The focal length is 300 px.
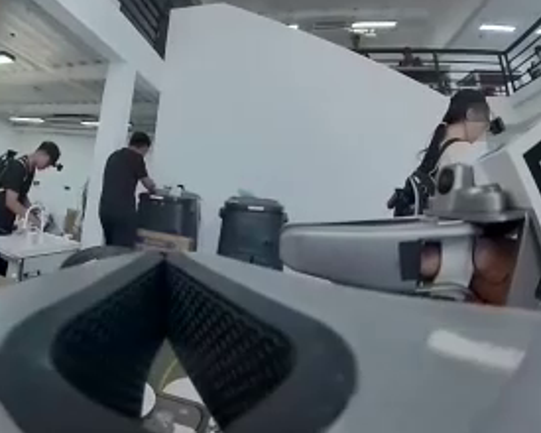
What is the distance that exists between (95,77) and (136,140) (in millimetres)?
1387

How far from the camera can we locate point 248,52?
10.320 feet

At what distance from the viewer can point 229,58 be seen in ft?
10.328

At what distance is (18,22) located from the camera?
176.6cm

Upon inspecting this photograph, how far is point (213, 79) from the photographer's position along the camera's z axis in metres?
3.153

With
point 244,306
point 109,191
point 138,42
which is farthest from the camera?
point 138,42

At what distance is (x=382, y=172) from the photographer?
10.556ft

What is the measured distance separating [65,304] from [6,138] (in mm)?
6793

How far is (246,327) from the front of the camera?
0.271ft

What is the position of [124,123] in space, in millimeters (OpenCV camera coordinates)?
(-1400, -867, 2583)

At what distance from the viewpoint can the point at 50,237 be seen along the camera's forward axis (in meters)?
2.114

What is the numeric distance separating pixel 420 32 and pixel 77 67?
736.0cm

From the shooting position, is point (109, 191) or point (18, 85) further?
point (18, 85)

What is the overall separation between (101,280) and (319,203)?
124.82 inches

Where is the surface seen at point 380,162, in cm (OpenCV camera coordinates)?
(115.2, -50.3, 321.5)

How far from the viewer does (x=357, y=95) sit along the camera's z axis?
3.188 metres

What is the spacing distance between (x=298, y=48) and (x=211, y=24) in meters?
1.134

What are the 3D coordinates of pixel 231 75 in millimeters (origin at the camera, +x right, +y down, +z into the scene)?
(-379, -1572, 3147)

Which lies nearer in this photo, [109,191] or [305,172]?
[109,191]

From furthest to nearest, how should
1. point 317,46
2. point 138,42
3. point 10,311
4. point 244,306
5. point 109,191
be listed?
point 317,46
point 138,42
point 109,191
point 244,306
point 10,311

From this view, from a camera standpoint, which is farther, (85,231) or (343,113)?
(343,113)

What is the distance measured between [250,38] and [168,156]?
5.700 ft

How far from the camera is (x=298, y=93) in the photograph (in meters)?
3.165
